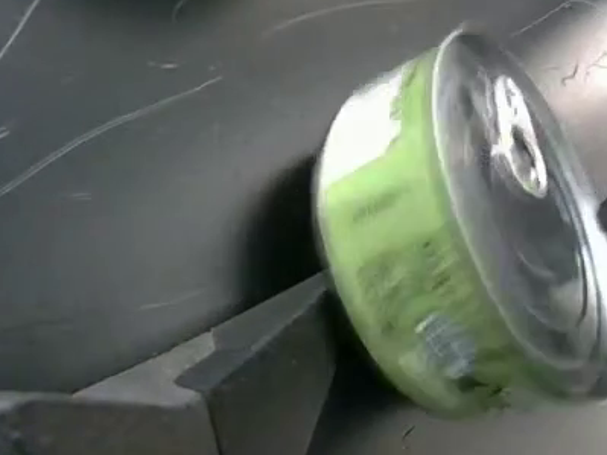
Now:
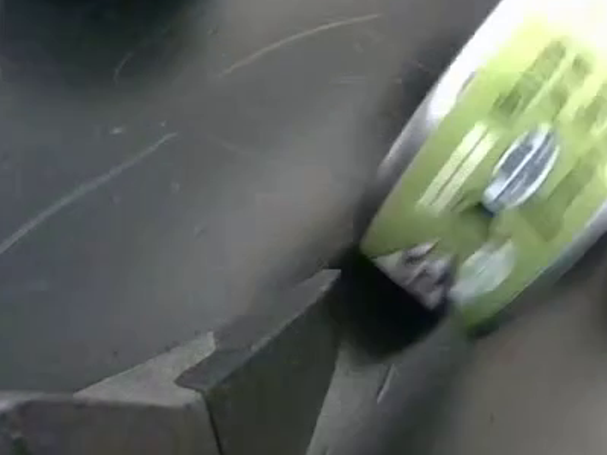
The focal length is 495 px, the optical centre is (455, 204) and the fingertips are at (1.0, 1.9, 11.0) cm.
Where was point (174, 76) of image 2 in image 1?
[224, 25]
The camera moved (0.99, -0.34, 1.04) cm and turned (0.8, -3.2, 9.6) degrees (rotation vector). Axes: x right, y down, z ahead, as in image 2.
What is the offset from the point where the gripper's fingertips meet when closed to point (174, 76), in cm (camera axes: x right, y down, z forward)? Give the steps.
Same point in image 1: (224, 25)
Lens distortion: small
With the camera's turn undone = (224, 25) rotated by (-0.8, 3.2, -9.6) degrees = (233, 75)
Parallax in x = 233 − 174 = 59 px
Pixels from centre = 233 − 455 = -222 px
Depth = (focal length × move right − pixels from centre × move ahead) ÷ parallax = (495 × 0.99 − (-222) × 1.04) ÷ 59 = (490.05 − (-230.88)) ÷ 59 = 720.93 ÷ 59 = 12.2 cm
Right of the camera = (x − centre x) × depth ÷ focal length = (174 − 455) × 12.2 ÷ 495 = -6.9 cm
Down from the camera = (y − centre y) × depth ÷ focal length = (76 − 204) × 12.2 ÷ 495 = -3.2 cm
From the fingertips = (right, down, depth) − fingertips = (-6.9, -3.2, 12.2) − (1.0, 1.9, 11.0) = (-7.9, -5.1, 1.2) cm
Between the fingers? no
